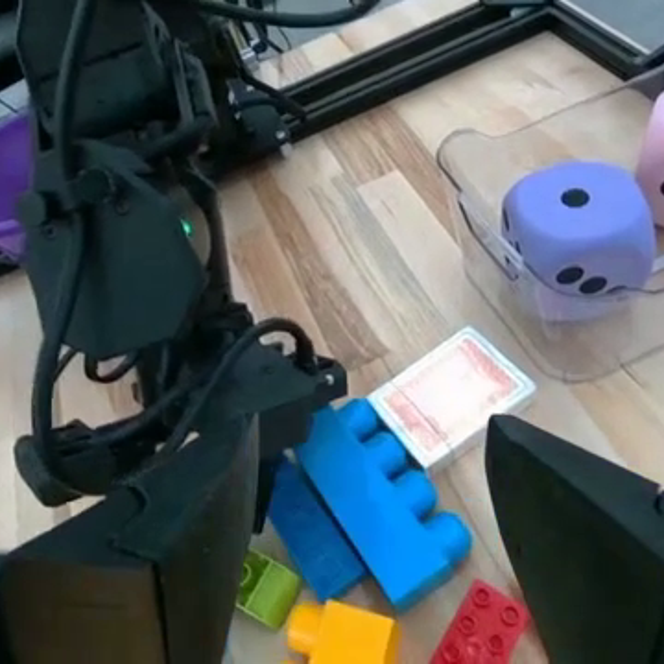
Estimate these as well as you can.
1. After turning the printed photo 180 degrees, which side of the long blue block near (410,541) is the purple die near (578,220) on, left or right?
left
2. Which side of the purple die near (578,220), left or right in the camera view, faces away from the long blue block near (410,541)?
right
3. If the items were listed from top to bottom as they appear in the image, would the orange block near (340,635) come before the purple die near (578,220)?
no
